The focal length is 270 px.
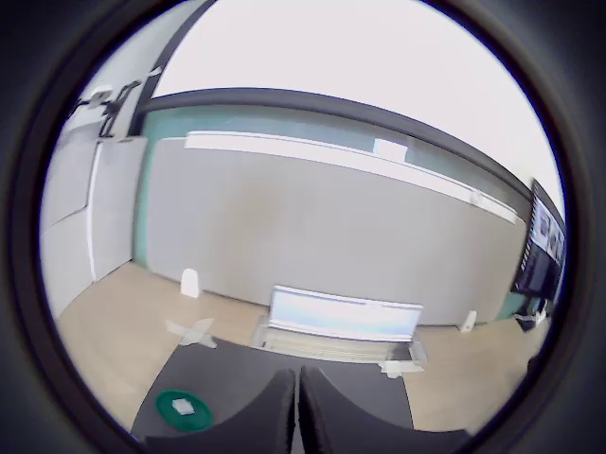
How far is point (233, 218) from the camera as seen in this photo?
495 millimetres

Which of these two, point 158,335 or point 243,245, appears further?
point 243,245

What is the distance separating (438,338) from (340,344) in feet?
0.793

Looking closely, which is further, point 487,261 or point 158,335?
point 487,261

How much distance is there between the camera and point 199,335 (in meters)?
0.414

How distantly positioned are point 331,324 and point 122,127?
703 millimetres

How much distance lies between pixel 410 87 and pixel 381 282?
0.406 meters

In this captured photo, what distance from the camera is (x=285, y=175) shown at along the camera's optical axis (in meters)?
0.465

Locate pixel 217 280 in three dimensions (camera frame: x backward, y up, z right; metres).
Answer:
(-0.533, -0.097, -0.186)

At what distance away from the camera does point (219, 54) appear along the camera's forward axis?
0.407 m

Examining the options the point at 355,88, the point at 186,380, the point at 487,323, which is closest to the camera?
the point at 186,380

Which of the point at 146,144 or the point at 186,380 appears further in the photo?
the point at 146,144

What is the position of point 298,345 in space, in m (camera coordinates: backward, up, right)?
(-0.472, -0.212, -0.013)

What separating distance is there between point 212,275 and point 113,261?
318 mm

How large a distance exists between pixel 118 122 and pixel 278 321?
63.4 centimetres

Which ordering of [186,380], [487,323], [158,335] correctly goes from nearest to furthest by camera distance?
[186,380] → [158,335] → [487,323]

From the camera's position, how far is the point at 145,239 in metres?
0.571

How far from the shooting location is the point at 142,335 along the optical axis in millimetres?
347

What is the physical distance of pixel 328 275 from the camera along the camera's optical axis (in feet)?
1.666

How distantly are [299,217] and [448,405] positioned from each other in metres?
0.473

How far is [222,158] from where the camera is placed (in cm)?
46.5

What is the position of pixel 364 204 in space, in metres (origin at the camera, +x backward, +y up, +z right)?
(-0.465, 0.052, 0.102)

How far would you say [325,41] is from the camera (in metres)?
0.388
